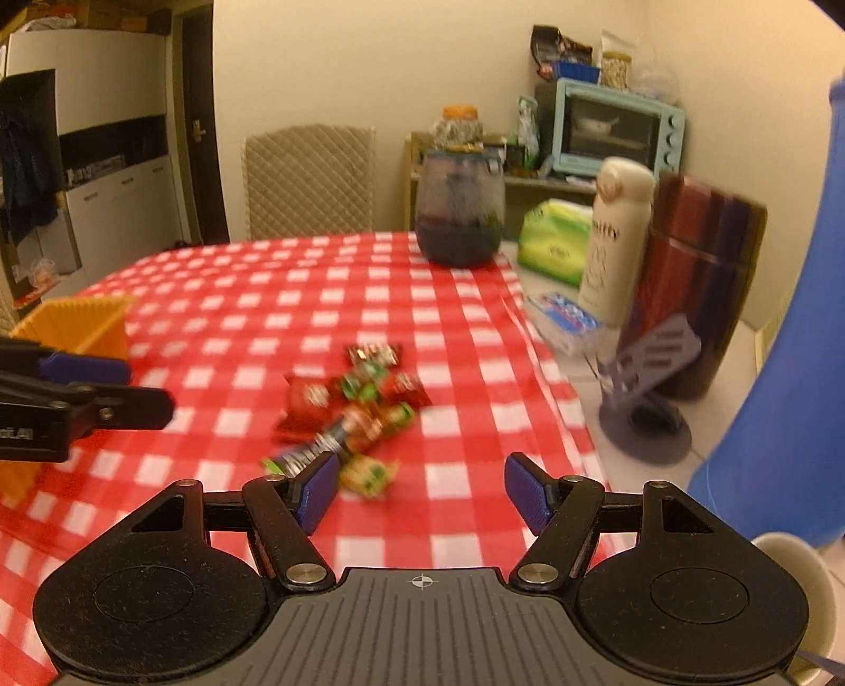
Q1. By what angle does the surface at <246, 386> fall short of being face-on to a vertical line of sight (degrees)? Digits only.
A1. 0

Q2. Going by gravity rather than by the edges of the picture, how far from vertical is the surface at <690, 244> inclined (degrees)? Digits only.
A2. 6

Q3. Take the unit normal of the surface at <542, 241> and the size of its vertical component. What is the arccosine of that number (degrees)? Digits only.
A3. 65

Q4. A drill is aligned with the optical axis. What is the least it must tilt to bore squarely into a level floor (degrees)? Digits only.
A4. 57

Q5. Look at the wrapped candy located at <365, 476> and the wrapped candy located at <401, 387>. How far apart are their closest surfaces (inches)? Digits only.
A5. 2.2

